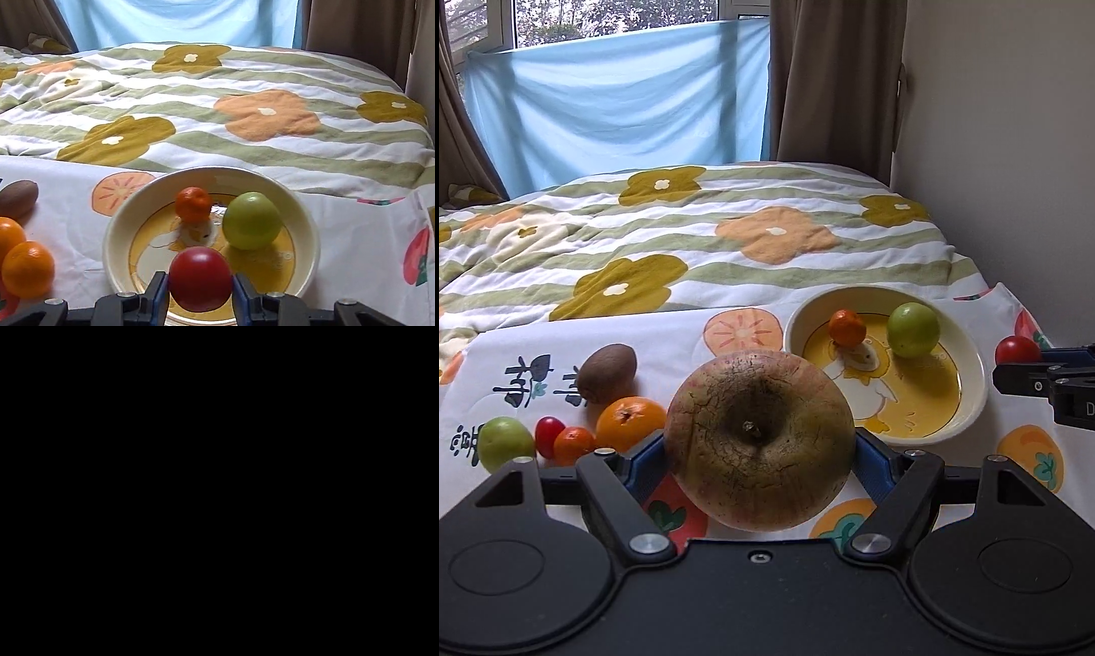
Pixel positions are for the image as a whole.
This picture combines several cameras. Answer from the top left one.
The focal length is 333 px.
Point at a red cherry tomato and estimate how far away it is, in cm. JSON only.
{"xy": [200, 280], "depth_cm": 13.4}
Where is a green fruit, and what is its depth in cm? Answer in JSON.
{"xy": [252, 227], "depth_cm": 29.0}
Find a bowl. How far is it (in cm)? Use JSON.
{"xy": [307, 248], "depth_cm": 29.1}
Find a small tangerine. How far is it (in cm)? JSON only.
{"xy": [193, 204], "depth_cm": 32.9}
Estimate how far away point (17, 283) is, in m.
0.272
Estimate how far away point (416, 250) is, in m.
0.282
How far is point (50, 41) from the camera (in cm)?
153.0
